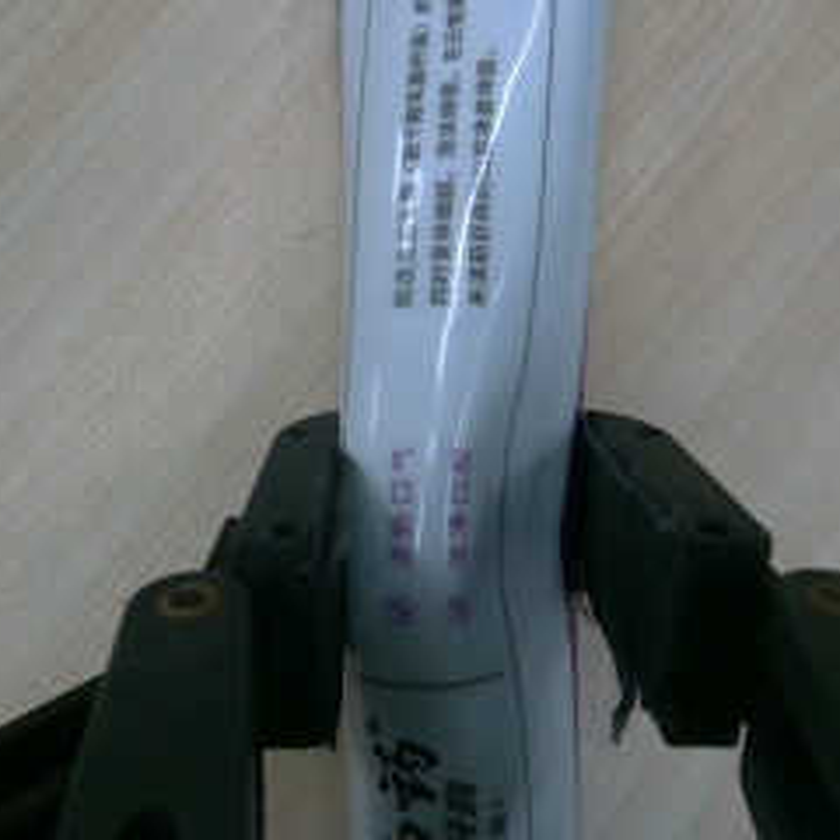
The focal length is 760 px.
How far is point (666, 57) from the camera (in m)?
0.117
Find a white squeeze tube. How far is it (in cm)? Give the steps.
Location: (470, 71)
Edges: (344, 420), (572, 420)
Size in the image = 572 - 344 = 228 px
Physical size ~ 2.5 cm
Distance from the camera = focal length * physical size / size in the image = 760 * 2.5 / 228 = 8.3 cm
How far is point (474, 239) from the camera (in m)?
0.077
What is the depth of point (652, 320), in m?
0.117
